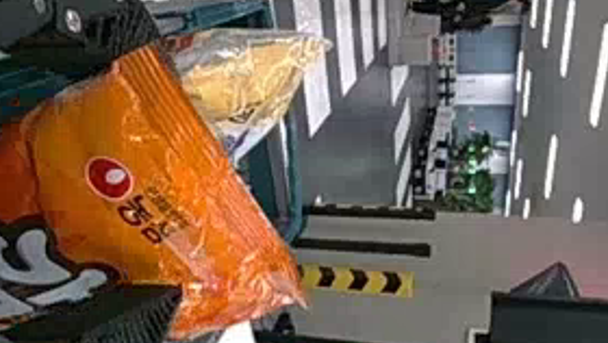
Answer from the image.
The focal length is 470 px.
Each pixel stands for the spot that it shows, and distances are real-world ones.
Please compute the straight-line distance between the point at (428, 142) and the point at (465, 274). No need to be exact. about 776 cm
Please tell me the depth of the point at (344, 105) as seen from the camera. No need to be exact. about 412 cm
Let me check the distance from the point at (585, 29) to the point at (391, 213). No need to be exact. about 546 cm
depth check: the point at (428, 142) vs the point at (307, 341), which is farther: the point at (428, 142)
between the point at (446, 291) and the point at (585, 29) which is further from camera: the point at (585, 29)
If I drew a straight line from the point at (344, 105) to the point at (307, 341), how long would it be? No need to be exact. about 262 cm
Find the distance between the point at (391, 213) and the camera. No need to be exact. about 281 cm
